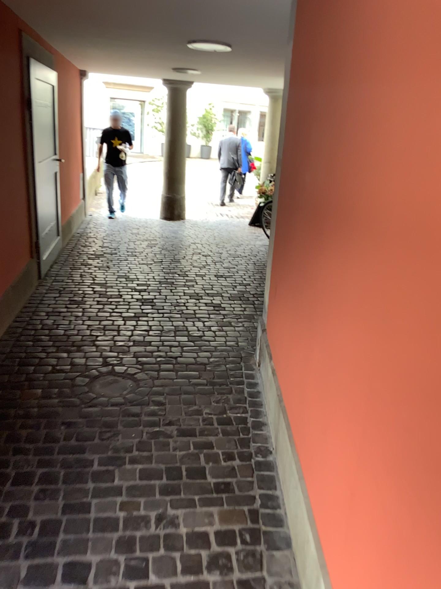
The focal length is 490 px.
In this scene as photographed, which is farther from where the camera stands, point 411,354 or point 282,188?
point 282,188

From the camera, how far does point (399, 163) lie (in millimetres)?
972

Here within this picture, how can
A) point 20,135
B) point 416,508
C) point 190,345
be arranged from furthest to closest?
point 20,135, point 190,345, point 416,508

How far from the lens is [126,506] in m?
1.84

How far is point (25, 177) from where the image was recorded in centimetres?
369

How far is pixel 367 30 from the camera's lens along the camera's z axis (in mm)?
1215

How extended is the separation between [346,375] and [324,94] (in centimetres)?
98

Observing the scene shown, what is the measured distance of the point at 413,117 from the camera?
91 centimetres

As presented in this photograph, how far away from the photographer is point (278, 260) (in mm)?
2227

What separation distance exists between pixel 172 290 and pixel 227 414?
6.94 ft

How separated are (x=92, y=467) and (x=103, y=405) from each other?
49cm

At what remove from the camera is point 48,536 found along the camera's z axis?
167cm

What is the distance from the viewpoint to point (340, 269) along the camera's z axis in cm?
138

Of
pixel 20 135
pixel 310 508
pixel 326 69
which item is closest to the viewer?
pixel 310 508

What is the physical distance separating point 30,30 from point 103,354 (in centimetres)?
267

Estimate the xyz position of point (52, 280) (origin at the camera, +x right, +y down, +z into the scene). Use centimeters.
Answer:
(-154, -7, 449)

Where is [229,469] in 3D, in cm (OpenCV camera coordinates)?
(4, 78, 210)

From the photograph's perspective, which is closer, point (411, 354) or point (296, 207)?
point (411, 354)

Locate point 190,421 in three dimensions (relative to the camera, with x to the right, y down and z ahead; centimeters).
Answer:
(-14, 66, 242)

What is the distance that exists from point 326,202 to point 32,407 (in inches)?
69.5

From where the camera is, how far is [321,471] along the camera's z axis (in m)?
1.43

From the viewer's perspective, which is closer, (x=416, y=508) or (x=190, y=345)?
(x=416, y=508)

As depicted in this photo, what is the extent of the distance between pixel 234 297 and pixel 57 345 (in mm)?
1744
